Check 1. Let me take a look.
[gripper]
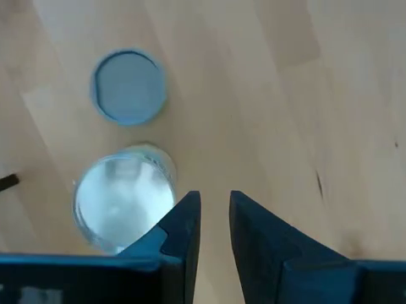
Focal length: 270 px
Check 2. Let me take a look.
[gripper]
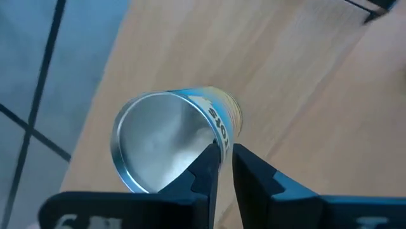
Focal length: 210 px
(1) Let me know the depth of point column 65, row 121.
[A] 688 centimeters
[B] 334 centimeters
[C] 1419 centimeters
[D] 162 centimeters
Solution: [D] 162 centimeters
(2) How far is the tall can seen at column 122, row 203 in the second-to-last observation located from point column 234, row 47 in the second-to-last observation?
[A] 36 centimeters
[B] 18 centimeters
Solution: [B] 18 centimeters
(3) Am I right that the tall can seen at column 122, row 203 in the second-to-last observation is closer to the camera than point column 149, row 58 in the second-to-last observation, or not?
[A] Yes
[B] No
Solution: [A] Yes
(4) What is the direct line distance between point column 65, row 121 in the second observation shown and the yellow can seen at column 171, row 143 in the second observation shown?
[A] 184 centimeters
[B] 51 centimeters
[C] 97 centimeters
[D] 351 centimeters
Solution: [A] 184 centimeters
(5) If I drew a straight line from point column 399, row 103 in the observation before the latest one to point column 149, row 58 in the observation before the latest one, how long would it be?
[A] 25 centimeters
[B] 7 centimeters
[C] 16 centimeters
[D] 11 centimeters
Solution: [A] 25 centimeters
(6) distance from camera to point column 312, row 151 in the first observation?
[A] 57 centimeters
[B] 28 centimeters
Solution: [B] 28 centimeters
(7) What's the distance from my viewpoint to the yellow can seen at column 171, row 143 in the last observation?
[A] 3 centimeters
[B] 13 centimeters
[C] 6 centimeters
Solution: [B] 13 centimeters
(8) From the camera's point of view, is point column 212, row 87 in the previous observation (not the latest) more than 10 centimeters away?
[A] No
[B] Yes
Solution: [B] Yes
